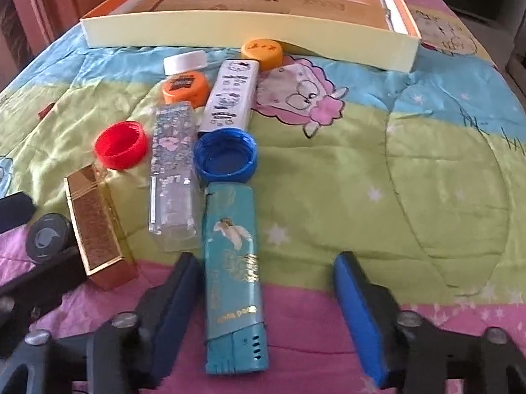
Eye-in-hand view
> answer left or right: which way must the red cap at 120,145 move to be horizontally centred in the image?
right
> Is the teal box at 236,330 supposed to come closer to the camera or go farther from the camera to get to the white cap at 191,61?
farther
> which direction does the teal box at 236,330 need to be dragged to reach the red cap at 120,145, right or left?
left
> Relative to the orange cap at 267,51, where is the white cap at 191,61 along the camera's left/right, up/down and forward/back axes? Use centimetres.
left: 5.2, down: 1.2 and back: 1.5
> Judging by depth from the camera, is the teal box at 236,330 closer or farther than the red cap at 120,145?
closer
